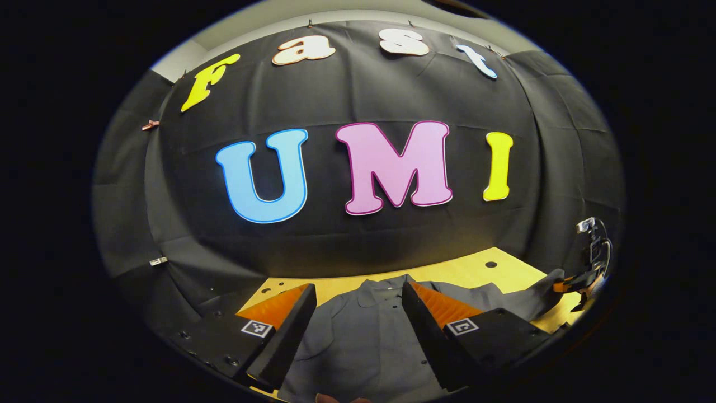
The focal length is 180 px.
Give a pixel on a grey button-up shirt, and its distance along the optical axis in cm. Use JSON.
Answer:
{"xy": [364, 329], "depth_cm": 36.1}

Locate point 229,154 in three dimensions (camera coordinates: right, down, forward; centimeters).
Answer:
(-43.3, -19.5, 47.2)

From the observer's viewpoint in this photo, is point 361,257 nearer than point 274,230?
No

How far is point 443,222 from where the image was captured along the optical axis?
0.575 meters

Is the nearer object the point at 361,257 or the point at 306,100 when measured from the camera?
the point at 306,100

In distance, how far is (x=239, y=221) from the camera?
539mm

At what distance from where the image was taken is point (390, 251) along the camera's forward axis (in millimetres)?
620

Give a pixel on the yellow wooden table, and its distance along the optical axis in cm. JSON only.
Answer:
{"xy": [475, 271], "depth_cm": 53.9}

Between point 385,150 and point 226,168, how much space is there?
53.2cm

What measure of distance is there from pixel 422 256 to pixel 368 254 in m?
0.213

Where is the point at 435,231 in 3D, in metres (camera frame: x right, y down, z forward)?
(0.281, 0.108, 0.589)

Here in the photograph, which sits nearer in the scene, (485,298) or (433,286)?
(485,298)

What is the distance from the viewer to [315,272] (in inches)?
26.06

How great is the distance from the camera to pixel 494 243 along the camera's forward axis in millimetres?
633

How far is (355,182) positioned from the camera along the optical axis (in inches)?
20.53

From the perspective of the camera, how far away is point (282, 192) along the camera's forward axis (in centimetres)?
52.2

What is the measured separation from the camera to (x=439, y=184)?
0.524 m

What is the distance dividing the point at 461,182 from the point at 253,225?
73.2 cm

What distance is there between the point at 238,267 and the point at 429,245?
823 millimetres
